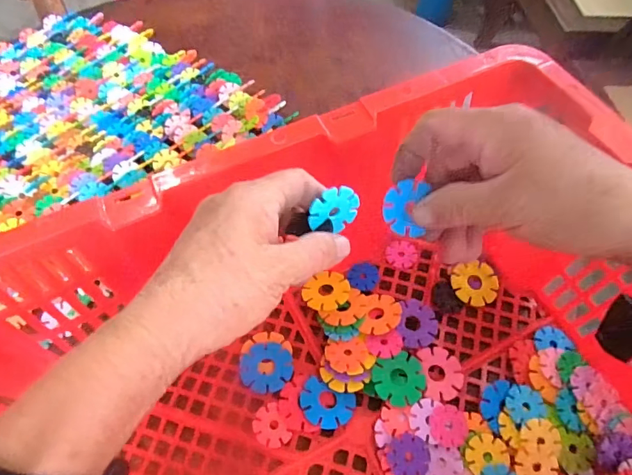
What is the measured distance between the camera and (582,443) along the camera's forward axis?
32.9 centimetres

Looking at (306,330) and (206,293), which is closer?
(206,293)

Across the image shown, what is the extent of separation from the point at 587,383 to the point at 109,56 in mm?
650

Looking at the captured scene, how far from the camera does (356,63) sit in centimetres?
58.3

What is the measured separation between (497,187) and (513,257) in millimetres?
225

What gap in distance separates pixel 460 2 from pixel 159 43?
1.374m

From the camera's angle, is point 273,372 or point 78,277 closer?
point 78,277

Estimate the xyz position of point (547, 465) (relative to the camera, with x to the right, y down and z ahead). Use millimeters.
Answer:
(171, 167, 319)

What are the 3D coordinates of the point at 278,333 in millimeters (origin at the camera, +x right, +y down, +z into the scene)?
(-34, 85, 388)

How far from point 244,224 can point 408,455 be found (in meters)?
0.231

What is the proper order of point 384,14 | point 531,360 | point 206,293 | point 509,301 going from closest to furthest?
point 206,293
point 531,360
point 509,301
point 384,14

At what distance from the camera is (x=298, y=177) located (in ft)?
0.779

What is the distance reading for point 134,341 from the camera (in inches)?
6.85

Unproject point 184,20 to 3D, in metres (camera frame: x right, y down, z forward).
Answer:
(-0.192, -0.316, 0.644)

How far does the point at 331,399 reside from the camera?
34.9cm

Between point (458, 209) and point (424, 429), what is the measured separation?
0.194m

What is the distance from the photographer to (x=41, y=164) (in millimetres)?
485

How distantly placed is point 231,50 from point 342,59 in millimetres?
156

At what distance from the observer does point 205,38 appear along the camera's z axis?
0.624 meters

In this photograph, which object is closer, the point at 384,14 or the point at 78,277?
the point at 78,277

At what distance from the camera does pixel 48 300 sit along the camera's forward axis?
0.980ft

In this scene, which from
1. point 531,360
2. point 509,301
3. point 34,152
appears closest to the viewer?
point 531,360

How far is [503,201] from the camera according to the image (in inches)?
8.18
